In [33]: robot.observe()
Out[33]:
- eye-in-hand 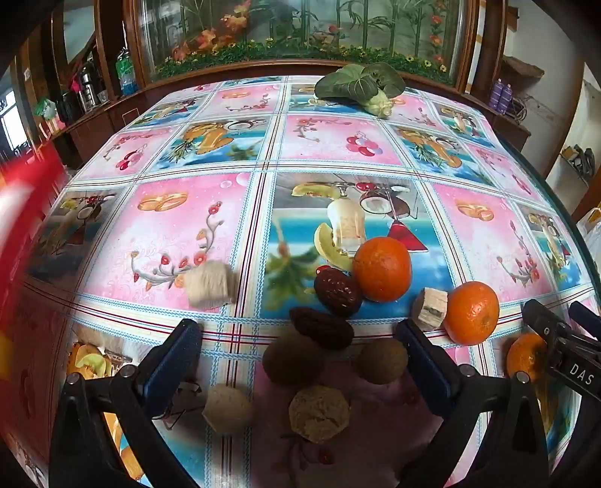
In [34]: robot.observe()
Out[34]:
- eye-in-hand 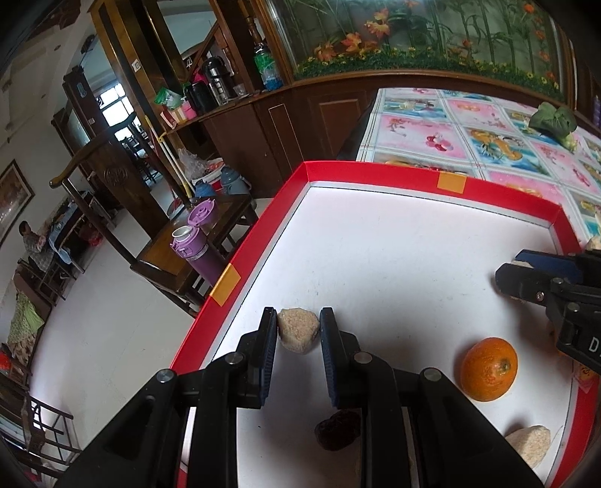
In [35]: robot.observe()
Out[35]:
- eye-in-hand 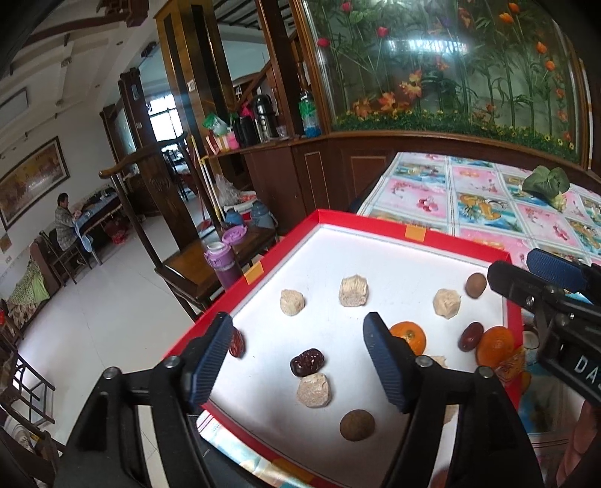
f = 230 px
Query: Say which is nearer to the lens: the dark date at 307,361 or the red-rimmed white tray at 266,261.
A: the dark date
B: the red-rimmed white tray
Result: A
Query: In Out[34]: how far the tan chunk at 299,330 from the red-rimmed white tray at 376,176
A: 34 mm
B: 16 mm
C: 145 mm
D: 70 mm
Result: C
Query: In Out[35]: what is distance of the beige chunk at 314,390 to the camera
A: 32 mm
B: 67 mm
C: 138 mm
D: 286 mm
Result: C
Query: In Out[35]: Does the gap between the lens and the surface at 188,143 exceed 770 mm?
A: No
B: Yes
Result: B
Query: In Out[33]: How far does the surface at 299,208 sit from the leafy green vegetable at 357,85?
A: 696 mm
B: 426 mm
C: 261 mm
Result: C
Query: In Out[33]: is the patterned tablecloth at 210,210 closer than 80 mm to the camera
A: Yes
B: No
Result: B
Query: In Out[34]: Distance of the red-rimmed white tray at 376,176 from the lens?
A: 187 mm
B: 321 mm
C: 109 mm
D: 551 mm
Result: A
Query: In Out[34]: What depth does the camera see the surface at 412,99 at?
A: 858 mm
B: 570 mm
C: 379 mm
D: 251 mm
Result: C
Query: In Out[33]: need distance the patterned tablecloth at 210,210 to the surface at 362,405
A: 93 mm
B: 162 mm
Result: B
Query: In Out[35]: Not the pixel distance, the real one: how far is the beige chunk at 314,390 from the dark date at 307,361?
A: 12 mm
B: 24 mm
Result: B
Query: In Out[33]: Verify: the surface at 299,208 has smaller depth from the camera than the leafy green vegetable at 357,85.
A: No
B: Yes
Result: B
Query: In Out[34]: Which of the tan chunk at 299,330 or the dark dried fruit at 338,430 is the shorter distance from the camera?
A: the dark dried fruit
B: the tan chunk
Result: A
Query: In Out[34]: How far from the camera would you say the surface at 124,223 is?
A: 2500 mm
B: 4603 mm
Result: A
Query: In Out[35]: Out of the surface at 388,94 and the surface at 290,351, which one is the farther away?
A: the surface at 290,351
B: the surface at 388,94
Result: B
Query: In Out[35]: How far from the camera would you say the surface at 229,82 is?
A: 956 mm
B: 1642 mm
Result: B
